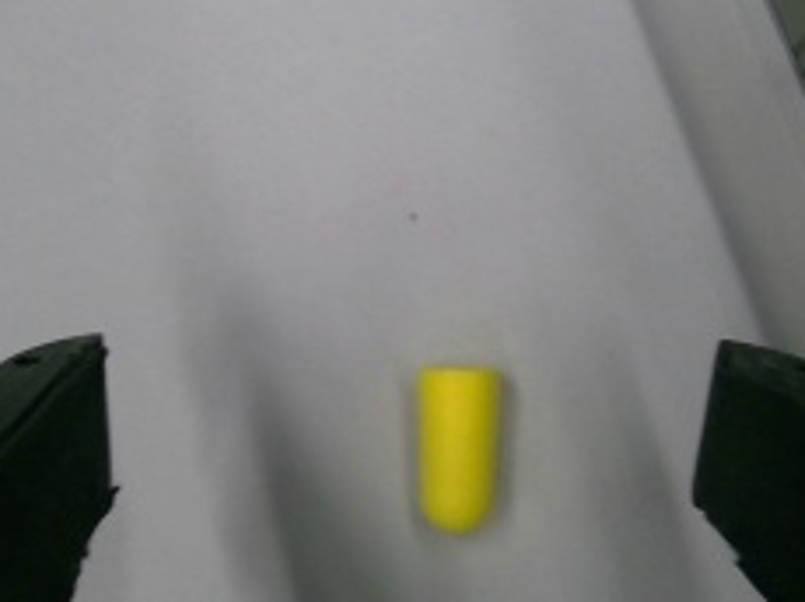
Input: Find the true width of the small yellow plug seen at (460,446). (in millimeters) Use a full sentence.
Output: For the small yellow plug seen at (460,446), the width is 11 millimeters.
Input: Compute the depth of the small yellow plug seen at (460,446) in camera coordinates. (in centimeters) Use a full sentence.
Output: The range from the camera to the small yellow plug seen at (460,446) is 11.0 centimeters.
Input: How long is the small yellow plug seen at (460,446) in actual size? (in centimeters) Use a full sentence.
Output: The object referred to as the small yellow plug seen at (460,446) is roughly 2.4 centimeters long.
